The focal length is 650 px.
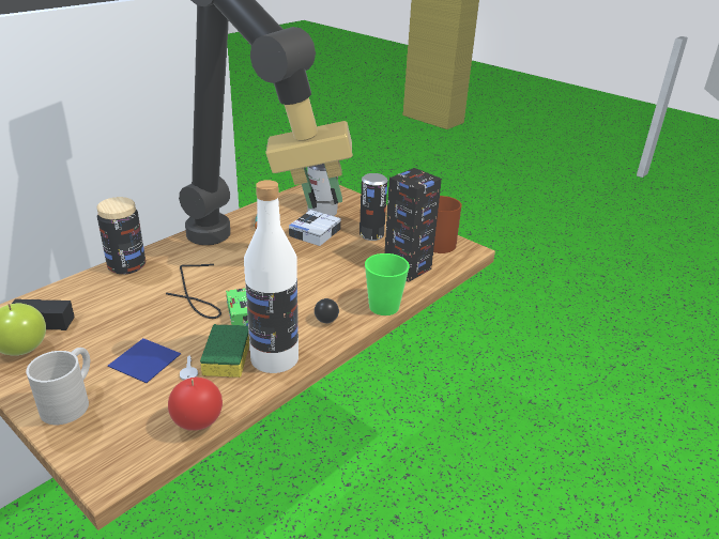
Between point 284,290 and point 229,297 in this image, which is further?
point 229,297

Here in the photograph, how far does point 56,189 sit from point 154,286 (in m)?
0.498

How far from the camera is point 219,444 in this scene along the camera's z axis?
0.907 metres

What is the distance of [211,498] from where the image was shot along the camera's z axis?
1.779 meters

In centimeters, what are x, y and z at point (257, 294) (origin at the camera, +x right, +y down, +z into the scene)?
(-14.7, 3.6, 93.0)

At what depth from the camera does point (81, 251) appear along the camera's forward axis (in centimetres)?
161.5

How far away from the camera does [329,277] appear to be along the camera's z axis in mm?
1240

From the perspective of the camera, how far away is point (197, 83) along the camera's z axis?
1.152m

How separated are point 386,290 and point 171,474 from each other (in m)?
0.451

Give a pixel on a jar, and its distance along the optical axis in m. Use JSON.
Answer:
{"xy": [121, 235], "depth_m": 1.175}

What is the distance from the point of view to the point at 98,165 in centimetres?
156.0

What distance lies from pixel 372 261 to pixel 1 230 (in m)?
0.878

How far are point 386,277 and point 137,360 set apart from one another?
16.52 inches

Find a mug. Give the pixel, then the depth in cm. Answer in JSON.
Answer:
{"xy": [62, 391], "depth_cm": 87.3}

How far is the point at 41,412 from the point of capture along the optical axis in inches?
35.11

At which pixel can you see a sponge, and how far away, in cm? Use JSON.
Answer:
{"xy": [225, 351], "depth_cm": 99.7}

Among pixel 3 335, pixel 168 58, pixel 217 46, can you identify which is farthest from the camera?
pixel 168 58

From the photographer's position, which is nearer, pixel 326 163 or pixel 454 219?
pixel 326 163

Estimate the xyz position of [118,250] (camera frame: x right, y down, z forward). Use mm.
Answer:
(-442, -34, 1189)

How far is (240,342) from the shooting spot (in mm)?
1016
